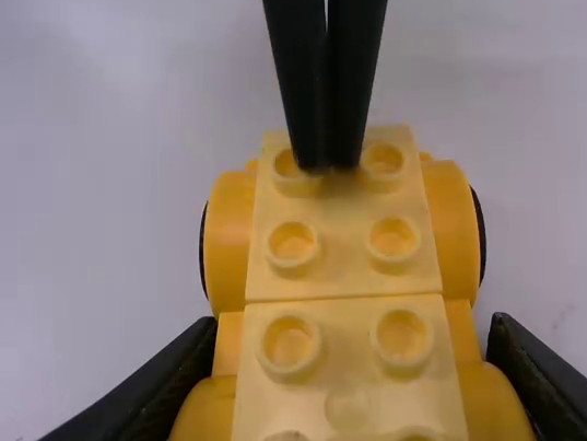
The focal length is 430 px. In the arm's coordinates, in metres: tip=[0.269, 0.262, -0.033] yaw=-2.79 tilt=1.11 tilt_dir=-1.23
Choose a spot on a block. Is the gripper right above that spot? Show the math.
Block: pixel (339, 369)
Spot straight below the gripper: (354, 340)
Offset right in the image ~ -0.002 m
Offset up in the image ~ -0.015 m
Image right, in the arm's axes = (cos(yaw), sin(yaw)) = (cos(-2.79), sin(-2.79)) = (-0.939, -0.344)
Image up, in the arm's axes = (-sin(yaw), cos(yaw)) = (0.344, -0.939)
Move = offset right * image right + offset up * image up = -0.002 * (-0.939, -0.344) + (-0.015) * (0.344, -0.939) = (-0.003, 0.015) m
Goal = tip + move = (0.269, 0.262) + (-0.003, 0.015) = (0.266, 0.277) m
Distance to move = sqrt((-0.003)**2 + 0.015**2) = 0.015 m
Lined up (within 0.02 m)? 0.015 < 0.02, so yes
